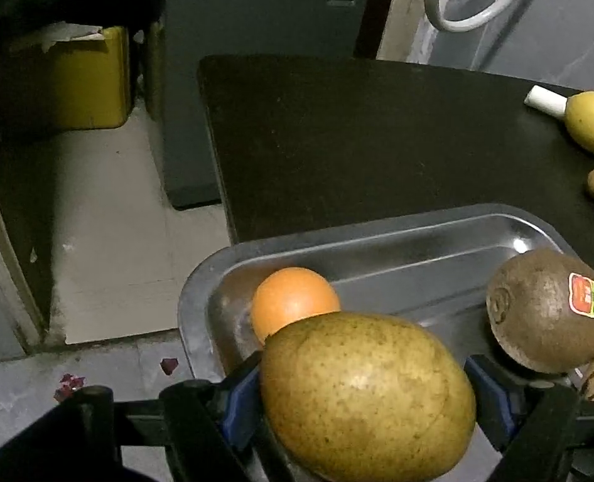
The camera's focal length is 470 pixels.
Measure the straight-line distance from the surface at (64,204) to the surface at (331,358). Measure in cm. 131.6
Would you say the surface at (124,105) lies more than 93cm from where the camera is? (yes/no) Yes.
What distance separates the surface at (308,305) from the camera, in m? 0.158
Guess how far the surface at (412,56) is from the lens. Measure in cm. 70.8
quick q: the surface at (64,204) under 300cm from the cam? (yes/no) Yes.
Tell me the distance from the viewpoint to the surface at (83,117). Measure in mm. 1435
